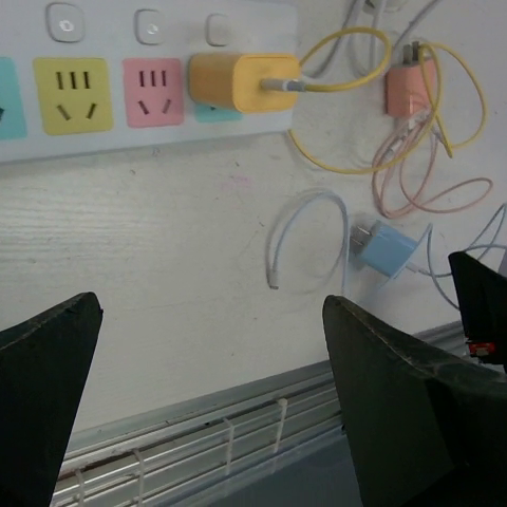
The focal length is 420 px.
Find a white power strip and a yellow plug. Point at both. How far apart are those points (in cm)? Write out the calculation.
White power strip: pixel (15, 79), depth ~ 18.0 cm
Yellow plug: pixel (224, 79), depth ~ 20.0 cm
Offset across the image ~ 9.2 cm
Depth offset = 20.0 - 18.0 = 2.0 cm
Straight-line distance = sqrt(offset across the image**2 + depth offset**2) = sqrt(9.2**2 + 2.0**2) = 9.4 cm
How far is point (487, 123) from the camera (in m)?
0.50
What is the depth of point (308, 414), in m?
0.48
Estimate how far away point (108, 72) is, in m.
0.20
